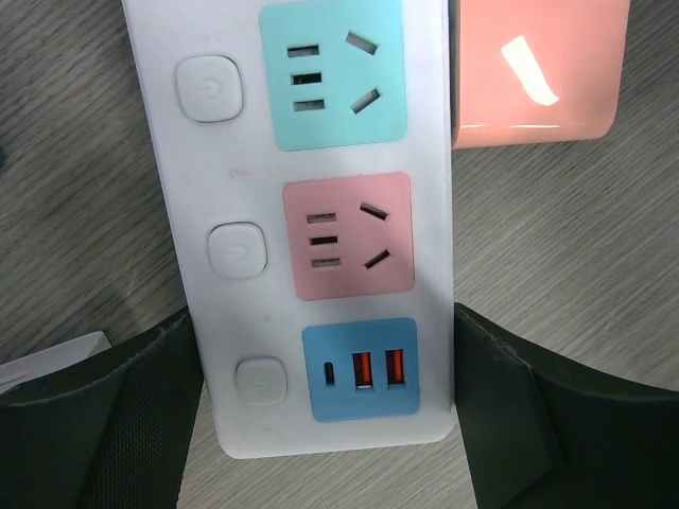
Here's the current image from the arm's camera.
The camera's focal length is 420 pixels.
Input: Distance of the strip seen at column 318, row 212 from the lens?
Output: 11.0 centimeters.
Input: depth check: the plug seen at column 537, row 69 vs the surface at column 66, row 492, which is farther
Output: The plug seen at column 537, row 69.
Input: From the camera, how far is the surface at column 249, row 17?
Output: 9.7 centimeters.
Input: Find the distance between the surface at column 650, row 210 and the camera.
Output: 18.1 centimeters.
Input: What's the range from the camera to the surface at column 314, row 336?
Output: 12.1 centimeters.
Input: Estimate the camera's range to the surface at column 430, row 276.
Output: 11.7 centimeters.
